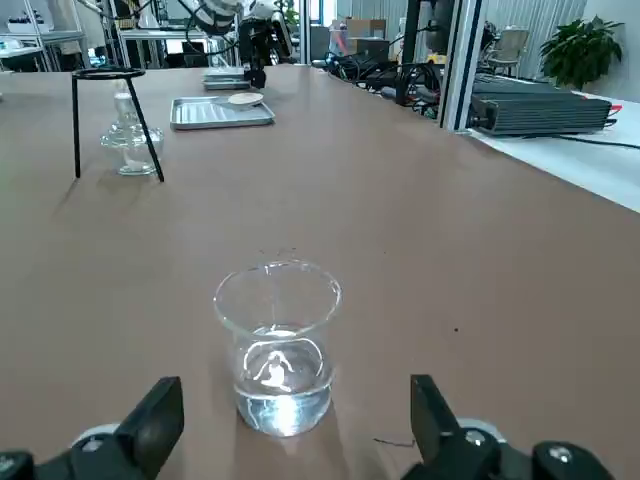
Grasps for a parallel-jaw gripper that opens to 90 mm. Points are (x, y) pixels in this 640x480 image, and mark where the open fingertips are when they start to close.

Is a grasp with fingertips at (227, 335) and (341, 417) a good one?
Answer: No

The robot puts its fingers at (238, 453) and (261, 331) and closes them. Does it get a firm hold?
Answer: Yes

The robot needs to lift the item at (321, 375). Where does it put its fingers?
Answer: [[241, 442], [304, 321]]

